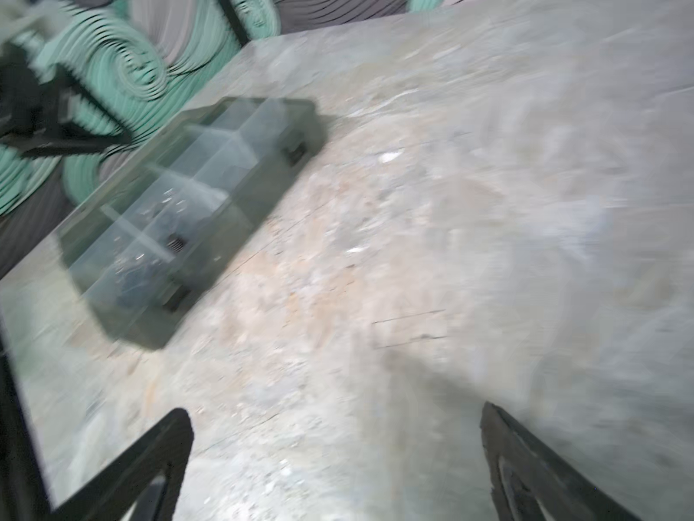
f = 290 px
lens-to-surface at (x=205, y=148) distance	364 millimetres
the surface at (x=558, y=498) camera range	63 millimetres
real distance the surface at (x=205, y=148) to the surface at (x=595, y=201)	397 millimetres
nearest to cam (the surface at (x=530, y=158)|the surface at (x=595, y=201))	the surface at (x=595, y=201)
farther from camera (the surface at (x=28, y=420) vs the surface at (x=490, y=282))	the surface at (x=28, y=420)
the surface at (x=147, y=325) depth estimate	250 millimetres
